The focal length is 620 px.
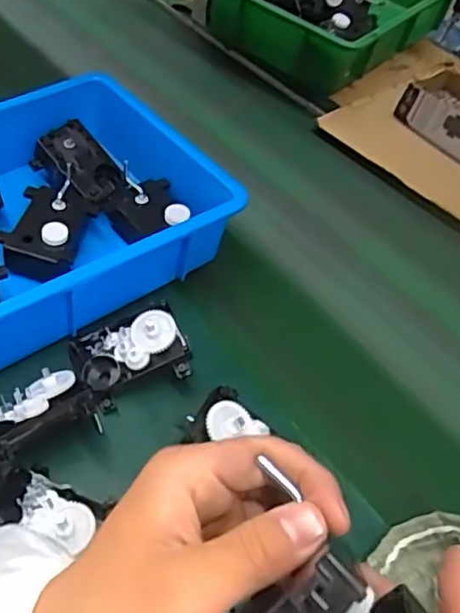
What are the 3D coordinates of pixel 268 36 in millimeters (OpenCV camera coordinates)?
(53, -397, 896)

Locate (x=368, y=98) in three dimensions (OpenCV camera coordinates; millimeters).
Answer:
(194, -305, 921)

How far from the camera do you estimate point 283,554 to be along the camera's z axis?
0.796ft

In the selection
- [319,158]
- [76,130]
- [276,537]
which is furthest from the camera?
[319,158]

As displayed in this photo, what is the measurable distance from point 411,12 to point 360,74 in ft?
0.340

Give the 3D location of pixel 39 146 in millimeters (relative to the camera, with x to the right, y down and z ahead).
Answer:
(-216, -182, 662)

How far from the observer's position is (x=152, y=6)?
1040 millimetres

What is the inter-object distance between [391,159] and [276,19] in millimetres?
260

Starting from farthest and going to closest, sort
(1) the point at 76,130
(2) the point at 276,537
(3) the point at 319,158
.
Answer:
(3) the point at 319,158
(1) the point at 76,130
(2) the point at 276,537

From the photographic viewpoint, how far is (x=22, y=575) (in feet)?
0.875

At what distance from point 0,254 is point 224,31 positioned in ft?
1.864

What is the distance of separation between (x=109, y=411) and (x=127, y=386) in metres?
0.027

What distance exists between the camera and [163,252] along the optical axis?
0.563 m

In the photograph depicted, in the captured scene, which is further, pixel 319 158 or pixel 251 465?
pixel 319 158

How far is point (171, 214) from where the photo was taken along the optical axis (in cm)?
63.7

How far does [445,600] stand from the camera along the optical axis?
24.5cm

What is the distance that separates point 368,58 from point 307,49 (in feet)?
0.312

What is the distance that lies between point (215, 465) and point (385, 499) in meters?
0.332

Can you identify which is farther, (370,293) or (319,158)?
(319,158)

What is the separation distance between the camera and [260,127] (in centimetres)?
83.7

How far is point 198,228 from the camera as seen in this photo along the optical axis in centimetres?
57.2

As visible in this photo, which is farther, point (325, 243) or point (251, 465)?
point (325, 243)

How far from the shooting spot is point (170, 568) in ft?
0.766
